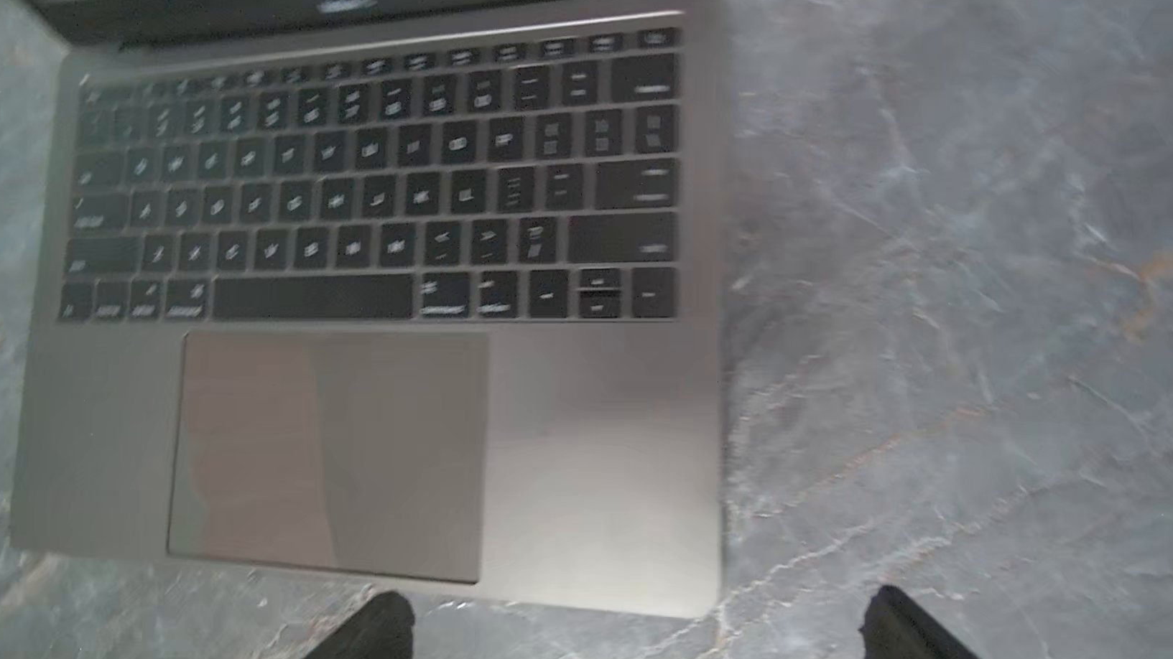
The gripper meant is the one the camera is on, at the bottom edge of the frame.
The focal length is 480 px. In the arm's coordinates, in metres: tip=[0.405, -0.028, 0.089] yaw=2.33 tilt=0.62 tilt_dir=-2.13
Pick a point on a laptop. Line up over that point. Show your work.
Laptop: at (371, 362)
Where the gripper would land: (676, 540)
Offset right in the picture ≈ -0.125 m
Offset up in the picture ≈ 0.061 m
Picture right, in the arm's axes = (cos(yaw), sin(yaw)) = (cos(2.33), sin(2.33)) = (-0.688, 0.725)
Picture up, in the arm's axes = (-sin(yaw), cos(yaw)) = (-0.725, -0.688)
Move = offset right · picture right + offset up · picture up = -0.125 · (-0.688, 0.725) + 0.061 · (-0.725, -0.688) = (0.042, -0.133) m
Goal = tip + move = (0.405, -0.028) + (0.042, -0.133) = (0.447, -0.161) m
Distance to move = √(0.042² + (-0.133)²) = 0.139 m
Lined up before the move (within 0.02 m)? 0.139 ≥ 0.02, so no
